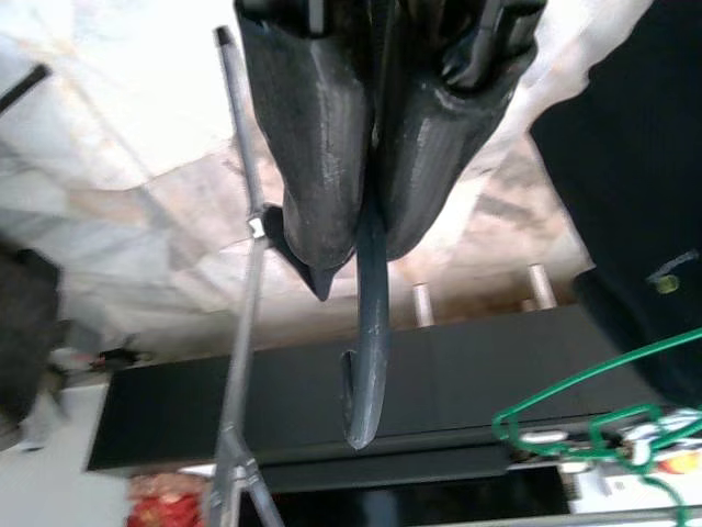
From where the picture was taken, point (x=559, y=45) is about 84.8 cm away.
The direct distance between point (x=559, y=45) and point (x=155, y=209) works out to 99.6 cm.
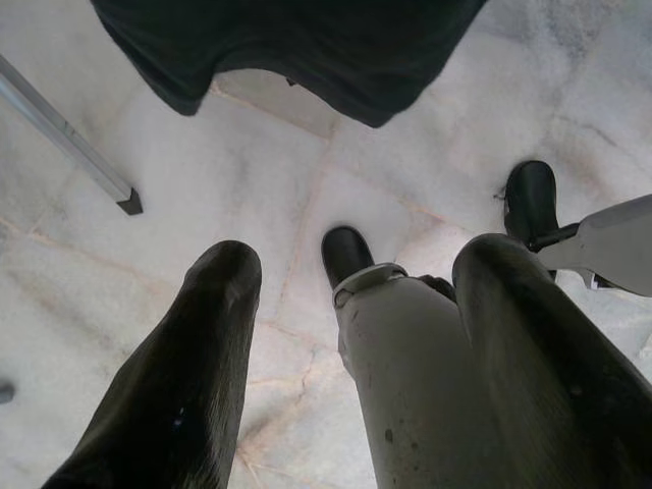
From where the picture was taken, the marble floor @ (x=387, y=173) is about 57.4 cm away.
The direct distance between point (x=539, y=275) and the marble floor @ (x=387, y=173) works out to 50.8 cm.
